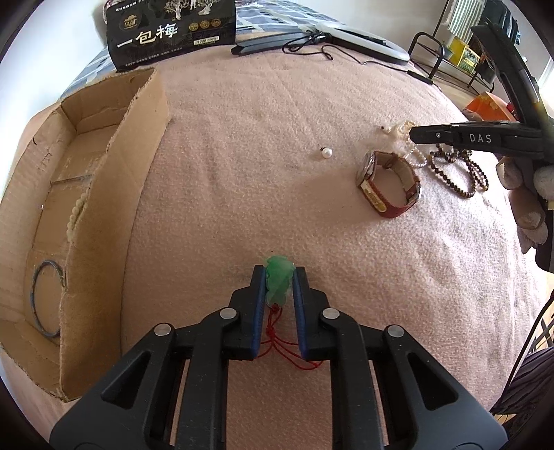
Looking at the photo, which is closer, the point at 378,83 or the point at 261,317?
the point at 261,317

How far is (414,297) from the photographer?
0.135m

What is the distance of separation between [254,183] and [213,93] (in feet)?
0.486

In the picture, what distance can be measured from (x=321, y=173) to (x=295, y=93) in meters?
0.127

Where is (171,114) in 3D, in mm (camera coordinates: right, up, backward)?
(-121, 119, -200)

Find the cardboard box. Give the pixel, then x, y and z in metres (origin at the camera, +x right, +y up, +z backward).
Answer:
[114, 166], at (-0.105, 0.034, -0.105)

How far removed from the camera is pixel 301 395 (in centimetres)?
10.4

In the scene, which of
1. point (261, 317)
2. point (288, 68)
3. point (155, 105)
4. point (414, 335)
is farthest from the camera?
point (288, 68)

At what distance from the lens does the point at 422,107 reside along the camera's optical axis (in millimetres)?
262

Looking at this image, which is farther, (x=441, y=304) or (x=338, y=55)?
(x=338, y=55)

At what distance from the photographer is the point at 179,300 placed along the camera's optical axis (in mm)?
124

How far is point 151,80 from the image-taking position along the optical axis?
12.8 cm

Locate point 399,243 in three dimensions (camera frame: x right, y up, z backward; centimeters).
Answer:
(9.9, -2.0, -15.4)

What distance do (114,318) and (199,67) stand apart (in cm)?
34.1

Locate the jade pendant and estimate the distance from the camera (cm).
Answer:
(279, 281), 11.5 cm

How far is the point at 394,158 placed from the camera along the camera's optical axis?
17.5cm

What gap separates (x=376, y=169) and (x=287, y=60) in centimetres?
24.4

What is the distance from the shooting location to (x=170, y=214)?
0.150 meters

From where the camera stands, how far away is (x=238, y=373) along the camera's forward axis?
0.108 meters
